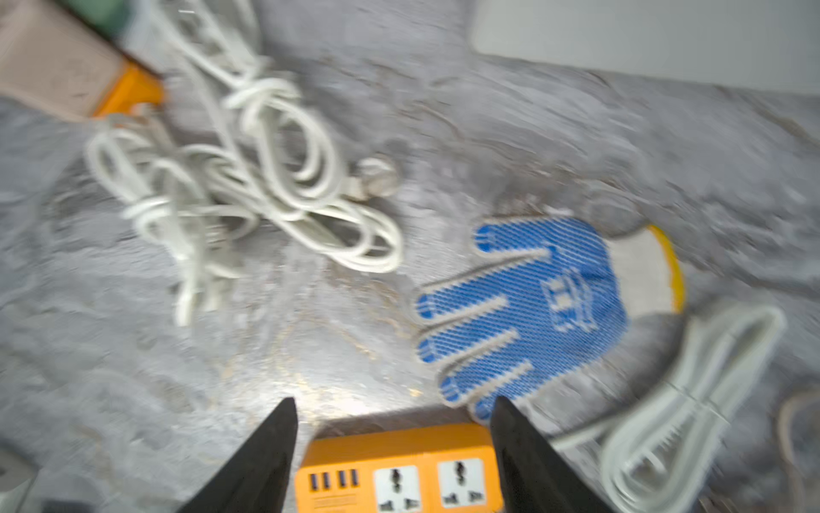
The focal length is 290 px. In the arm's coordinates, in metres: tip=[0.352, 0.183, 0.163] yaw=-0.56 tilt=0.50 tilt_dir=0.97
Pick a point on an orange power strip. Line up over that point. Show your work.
Orange power strip: at (425, 469)
Spot straight below the gripper: (397, 322)
Gap right in the picture ≈ 0.022 m
Gap up in the picture ≈ -0.099 m
Picture right, in the arm's axes = (cos(yaw), sin(yaw)) = (cos(-0.56), sin(-0.56)) = (0.847, -0.531)
Picture up, in the arm's axes = (-sin(yaw), cos(yaw)) = (0.531, 0.847)
Move = gap right · picture right + gap up · picture up = 0.022 · (0.847, -0.531) + (-0.099) · (0.531, 0.847) = (-0.034, -0.096) m
Goal = tip + move = (0.352, 0.183) + (-0.034, -0.096) = (0.318, 0.087) m
Length of the move = √((-0.034)² + (-0.096)²) = 0.102 m
Already lined up (within 0.02 m)? 0.102 ≥ 0.02, so no
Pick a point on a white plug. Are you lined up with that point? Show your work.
White plug: at (462, 487)
Spot straight below the gripper: (397, 322)
Gap right in the picture ≈ 0.051 m
Gap up in the picture ≈ -0.113 m
Picture right, in the arm's axes = (cos(yaw), sin(yaw)) = (cos(-0.56), sin(-0.56)) = (0.847, -0.531)
Picture up, in the arm's axes = (-sin(yaw), cos(yaw)) = (0.531, 0.847)
Move = gap right · picture right + gap up · picture up = 0.051 · (0.847, -0.531) + (-0.113) · (0.531, 0.847) = (-0.017, -0.123) m
Goal = tip + move = (0.352, 0.183) + (-0.017, -0.123) = (0.335, 0.060) m
Length of the move = √((-0.017)² + (-0.123)²) = 0.124 m
Lined up (within 0.02 m)? 0.124 ≥ 0.02, so no
